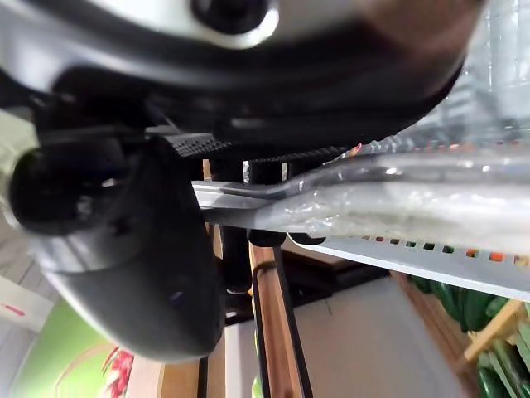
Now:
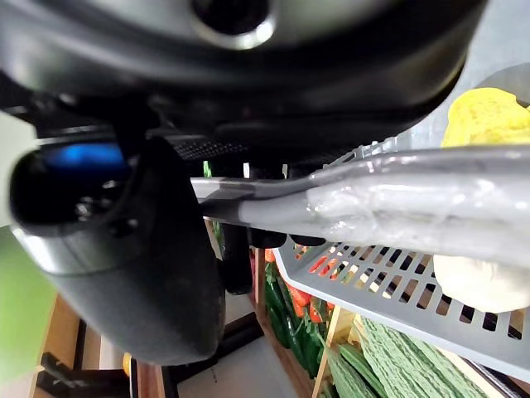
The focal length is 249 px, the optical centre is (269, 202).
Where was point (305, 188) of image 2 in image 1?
moved
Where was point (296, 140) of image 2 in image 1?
on the gripper
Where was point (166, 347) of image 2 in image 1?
on the gripper
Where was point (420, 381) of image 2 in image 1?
out of view
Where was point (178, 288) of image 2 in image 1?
on the gripper
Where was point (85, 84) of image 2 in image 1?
on the gripper
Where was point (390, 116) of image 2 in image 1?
on the gripper
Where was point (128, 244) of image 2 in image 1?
on the gripper
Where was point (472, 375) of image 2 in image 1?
out of view
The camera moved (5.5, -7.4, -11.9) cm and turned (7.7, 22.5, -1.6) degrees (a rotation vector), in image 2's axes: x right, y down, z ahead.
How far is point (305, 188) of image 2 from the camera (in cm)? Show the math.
In image 1: it moved, so can't triangulate
Estimated depth ≈ 6.2 cm
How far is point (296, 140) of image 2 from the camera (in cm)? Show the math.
In image 1: it moves with the camera, so can't triangulate
Estimated depth ≈ 6.2 cm
